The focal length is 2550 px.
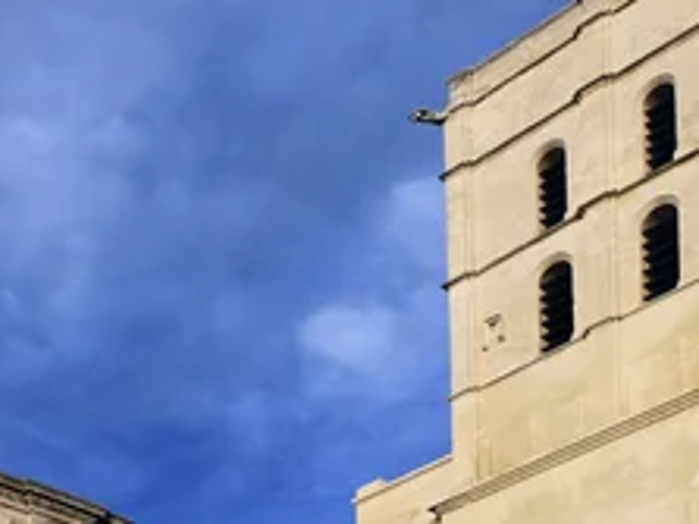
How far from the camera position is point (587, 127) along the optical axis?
45755mm

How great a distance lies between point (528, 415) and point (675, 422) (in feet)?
12.7

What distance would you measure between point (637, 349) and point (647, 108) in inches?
189

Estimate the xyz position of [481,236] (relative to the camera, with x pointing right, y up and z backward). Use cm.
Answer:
(242, 46, -4689)

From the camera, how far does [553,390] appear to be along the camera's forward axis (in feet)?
144

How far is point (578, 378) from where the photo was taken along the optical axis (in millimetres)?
43455

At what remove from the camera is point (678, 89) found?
44389 mm

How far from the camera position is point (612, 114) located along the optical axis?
45.4 metres

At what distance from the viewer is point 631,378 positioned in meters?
42.6

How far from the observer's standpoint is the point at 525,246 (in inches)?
1806

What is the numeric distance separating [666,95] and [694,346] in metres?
5.38

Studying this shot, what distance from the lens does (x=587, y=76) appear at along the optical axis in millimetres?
46251

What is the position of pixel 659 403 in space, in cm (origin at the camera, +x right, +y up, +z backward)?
(505, -229, -4159)

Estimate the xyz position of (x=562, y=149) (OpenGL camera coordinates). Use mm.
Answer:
(3888, 2058, -46395)

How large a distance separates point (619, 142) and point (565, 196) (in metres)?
1.53

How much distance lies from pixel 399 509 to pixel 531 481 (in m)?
4.08

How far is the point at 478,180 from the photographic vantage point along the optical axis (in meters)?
47.5

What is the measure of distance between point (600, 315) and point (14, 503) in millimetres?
18546
